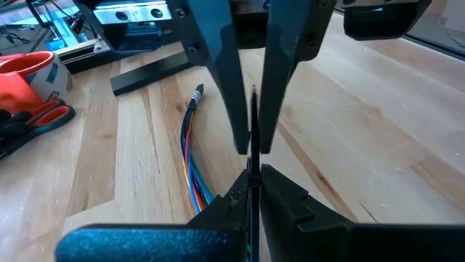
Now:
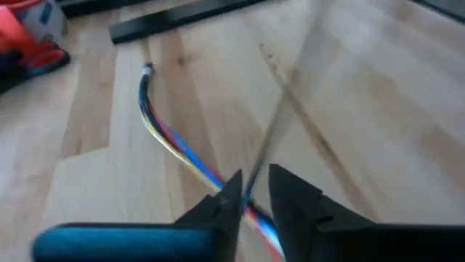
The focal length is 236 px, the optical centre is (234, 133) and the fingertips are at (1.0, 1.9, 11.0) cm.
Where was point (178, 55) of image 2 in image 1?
[176, 101]
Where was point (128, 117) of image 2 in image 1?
[133, 168]
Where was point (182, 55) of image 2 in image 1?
[180, 101]
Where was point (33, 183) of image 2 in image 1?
[41, 244]
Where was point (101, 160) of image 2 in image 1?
[108, 213]
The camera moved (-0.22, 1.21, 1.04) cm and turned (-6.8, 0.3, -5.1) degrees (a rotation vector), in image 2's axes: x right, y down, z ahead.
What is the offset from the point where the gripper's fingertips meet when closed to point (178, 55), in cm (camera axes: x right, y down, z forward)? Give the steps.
Same point in image 1: (176, 101)
Lens distortion: small
Corrected for the turn = (176, 101) rotated by (6.8, -0.3, 5.1) degrees = (178, 67)
Shift in y = 67 - 55 = 12 px
Pixels from centre = 67 - 133 = -66 px
Depth = (focal length * move down - pixels from centre * move ahead) / shift = (236 * 1.21 - (-66) * 1.04) / 12 = (285.56 - (-68.64)) / 12 = 354.2 / 12 = 29.5 cm
Right of the camera = (x - centre x) * depth / focal length = (178 - 234) * 29.5 / 236 = -7.0 cm
Down from the camera = (y - centre y) * depth / focal length = (55 - 133) * 29.5 / 236 = -9.8 cm
From the fingertips = (right, down, depth) - fingertips = (-7.0, -9.8, 29.5) - (1.0, 1.9, 11.0) = (-8.0, -11.7, 18.5) cm
Between the fingers? no
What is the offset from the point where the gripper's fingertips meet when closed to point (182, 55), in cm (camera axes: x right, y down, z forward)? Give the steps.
Same point in image 1: (180, 101)
Lens distortion: small
Corrected for the turn = (180, 101) rotated by (6.8, -0.3, 5.1) degrees = (182, 67)
Shift in y = 67 - 55 = 12 px
Pixels from centre = 67 - 133 = -66 px
Depth = (focal length * move down - pixels from centre * move ahead) / shift = (236 * 1.21 - (-66) * 1.04) / 12 = (285.56 - (-68.64)) / 12 = 354.2 / 12 = 29.5 cm
Right of the camera = (x - centre x) * depth / focal length = (182 - 234) * 29.5 / 236 = -6.5 cm
Down from the camera = (y - centre y) * depth / focal length = (55 - 133) * 29.5 / 236 = -9.8 cm
From the fingertips = (right, down, depth) - fingertips = (-6.5, -9.8, 29.5) - (1.0, 1.9, 11.0) = (-7.5, -11.7, 18.5) cm
Between the fingers? no
